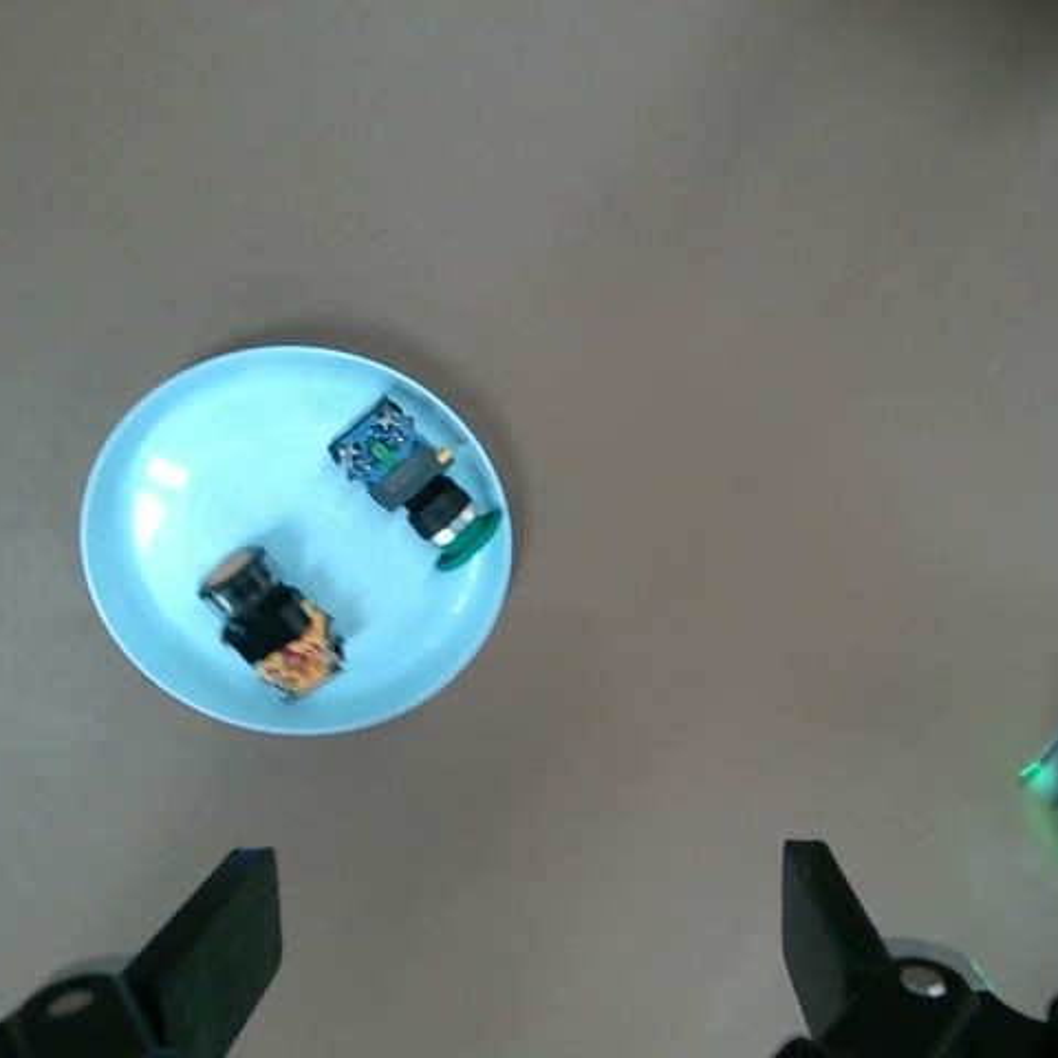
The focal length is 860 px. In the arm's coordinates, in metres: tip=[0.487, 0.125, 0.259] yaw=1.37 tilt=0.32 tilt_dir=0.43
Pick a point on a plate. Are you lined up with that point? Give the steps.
Plate: pixel (150, 474)
Where the gripper would land: (461, 502)
Gap right in the image ~ -0.134 m
Gap up in the image ~ 0.016 m
Image right, in the arm's axes = (cos(yaw), sin(yaw)) = (cos(1.37), sin(1.37)) = (0.199, 0.980)
Image up, in the arm's axes = (-sin(yaw), cos(yaw)) = (-0.980, 0.199)
Move = gap right * image right + gap up * image up = -0.134 * (0.199, 0.980) + 0.016 * (-0.980, 0.199) = (-0.042, -0.128) m
Goal = tip + move = (0.487, 0.125) + (-0.042, -0.128) = (0.445, -0.003) m
Distance to move = sqrt((-0.042)**2 + (-0.128)**2) = 0.135 m
Lined up (within 0.02 m)? 0.135 >= 0.02, so no
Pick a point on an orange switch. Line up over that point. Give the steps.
Orange switch: pixel (274, 627)
Where the gripper would land: (461, 502)
Gap right in the image ~ -0.087 m
Gap up in the image ~ -0.050 m
Image right, in the arm's axes = (cos(yaw), sin(yaw)) = (cos(1.37), sin(1.37)) = (0.199, 0.980)
Image up, in the arm's axes = (-sin(yaw), cos(yaw)) = (-0.980, 0.199)
Move = gap right * image right + gap up * image up = -0.087 * (0.199, 0.980) + (-0.050) * (-0.980, 0.199) = (0.032, -0.095) m
Goal = tip + move = (0.487, 0.125) + (0.032, -0.095) = (0.519, 0.030) m
Distance to move = sqrt(0.032**2 + (-0.095)**2) = 0.100 m
Lined up already (within 0.02 m)? 0.100 >= 0.02, so no
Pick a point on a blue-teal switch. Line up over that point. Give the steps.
Blue-teal switch: pixel (406, 472)
Where the gripper would land: (461, 502)
Gap right in the image ~ -0.023 m
Gap up in the image ~ 0.016 m
Image right, in the arm's axes = (cos(yaw), sin(yaw)) = (cos(1.37), sin(1.37)) = (0.199, 0.980)
Image up, in the arm's axes = (-sin(yaw), cos(yaw)) = (-0.980, 0.199)
Move = gap right * image right + gap up * image up = -0.023 * (0.199, 0.980) + 0.016 * (-0.980, 0.199) = (-0.020, -0.019) m
Goal = tip + move = (0.487, 0.125) + (-0.020, -0.019) = (0.467, 0.106) m
Distance to move = sqrt((-0.020)**2 + (-0.019)**2) = 0.028 m
Lined up already (within 0.02 m)? 0.028 >= 0.02, so no
